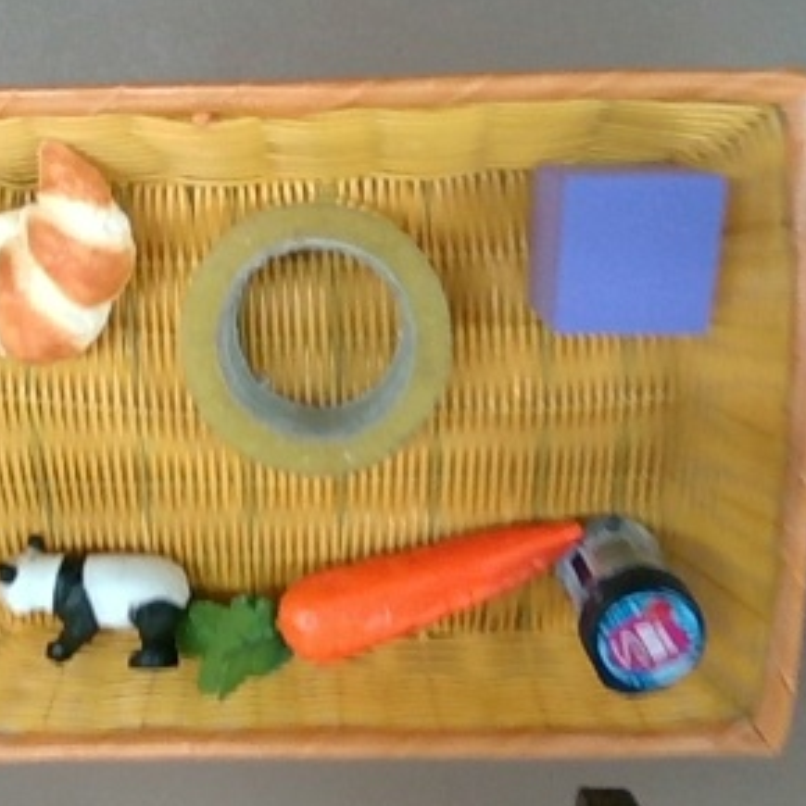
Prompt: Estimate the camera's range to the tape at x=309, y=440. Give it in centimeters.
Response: 44.8

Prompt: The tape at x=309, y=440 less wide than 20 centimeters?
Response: Yes.

